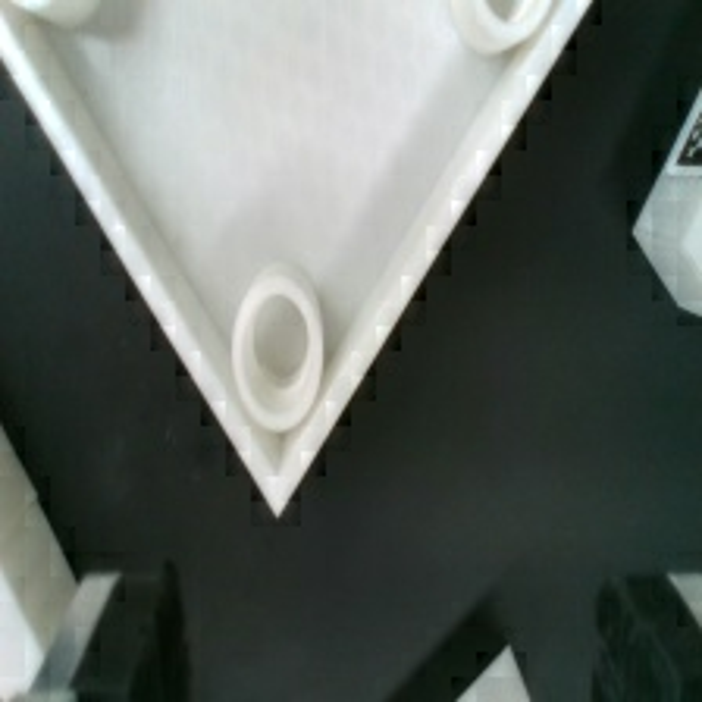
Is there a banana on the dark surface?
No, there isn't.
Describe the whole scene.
A white panel with raised edges and round hollow rings near its corners lies on a dark surface, with one corner pointing toward the bottom of the photo. Other white pieces are partly visible around the edges, including one on the right with a black-and-white patterned marker. Blurry dark gripper fingers show at the bottom left and bottom right.
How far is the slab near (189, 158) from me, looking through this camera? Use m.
0.197 m
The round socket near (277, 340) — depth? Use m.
0.206 m
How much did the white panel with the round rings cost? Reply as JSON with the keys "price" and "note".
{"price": null, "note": "The photo doesn't show what the panel cost, so I can't tell."}
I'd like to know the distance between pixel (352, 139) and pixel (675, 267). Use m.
0.134 m
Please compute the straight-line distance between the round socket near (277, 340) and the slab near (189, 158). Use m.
0.053 m
